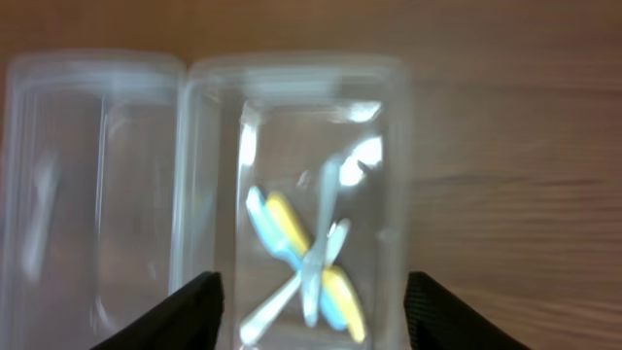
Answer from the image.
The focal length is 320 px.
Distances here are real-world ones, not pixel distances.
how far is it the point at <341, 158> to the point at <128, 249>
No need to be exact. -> approx. 11 inches
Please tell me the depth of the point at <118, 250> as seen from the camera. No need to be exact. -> approx. 16 inches
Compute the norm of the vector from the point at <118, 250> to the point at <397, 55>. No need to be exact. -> approx. 16 inches
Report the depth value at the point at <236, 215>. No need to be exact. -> approx. 14 inches
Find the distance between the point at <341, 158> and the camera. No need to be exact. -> approx. 14 inches
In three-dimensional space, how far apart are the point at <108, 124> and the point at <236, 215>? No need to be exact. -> approx. 8 inches
